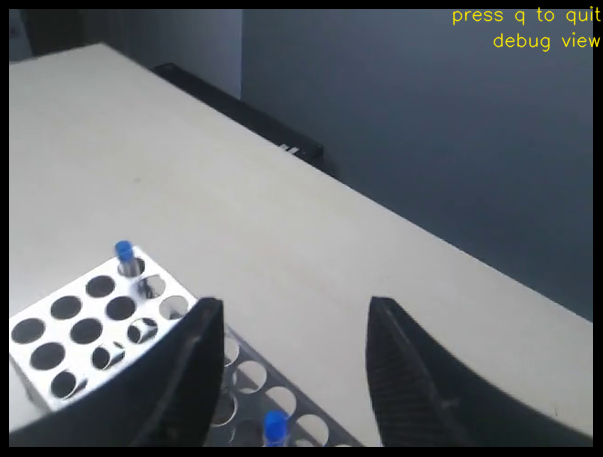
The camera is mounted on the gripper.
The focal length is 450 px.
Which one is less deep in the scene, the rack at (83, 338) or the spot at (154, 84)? the rack at (83, 338)
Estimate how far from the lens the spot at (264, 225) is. approximately 53.3 centimeters
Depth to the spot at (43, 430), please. approximately 6.1 centimeters
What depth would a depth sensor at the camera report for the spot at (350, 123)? approximately 95.0 centimeters
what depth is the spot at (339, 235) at approximately 53.5 centimeters
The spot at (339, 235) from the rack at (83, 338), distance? approximately 30.5 centimeters
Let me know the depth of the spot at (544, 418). approximately 6.8 centimeters
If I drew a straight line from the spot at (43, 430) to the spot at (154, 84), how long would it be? approximately 78.2 centimeters
